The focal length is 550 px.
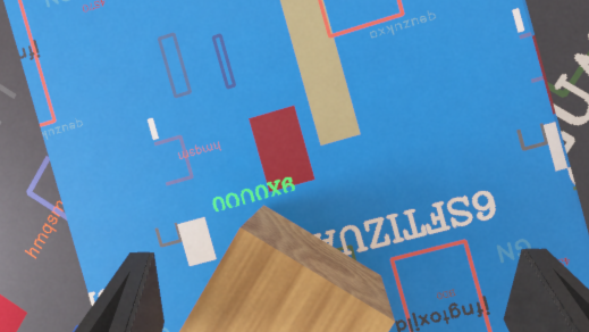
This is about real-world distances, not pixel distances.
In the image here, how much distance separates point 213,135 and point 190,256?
0.098 ft

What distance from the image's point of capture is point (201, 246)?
0.436 ft

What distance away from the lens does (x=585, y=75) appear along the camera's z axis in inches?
5.49

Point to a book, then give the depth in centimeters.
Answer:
(305, 129), 12.9 centimeters

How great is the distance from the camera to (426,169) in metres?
0.128

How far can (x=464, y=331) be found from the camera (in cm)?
12.9

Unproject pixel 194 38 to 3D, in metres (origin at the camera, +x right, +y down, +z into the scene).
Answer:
(-0.024, -0.030, 0.130)

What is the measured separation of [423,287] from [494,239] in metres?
0.019

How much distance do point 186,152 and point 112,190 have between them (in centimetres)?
2.1

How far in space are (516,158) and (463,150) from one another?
1.2cm

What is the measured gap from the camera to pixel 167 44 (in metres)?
0.131

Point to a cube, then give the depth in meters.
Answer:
(284, 306), 0.100 meters

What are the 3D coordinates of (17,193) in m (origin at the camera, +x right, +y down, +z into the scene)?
(-0.078, 0.008, 0.153)

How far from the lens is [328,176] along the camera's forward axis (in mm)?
130

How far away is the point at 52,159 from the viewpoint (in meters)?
0.135

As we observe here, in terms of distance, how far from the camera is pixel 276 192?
131 millimetres
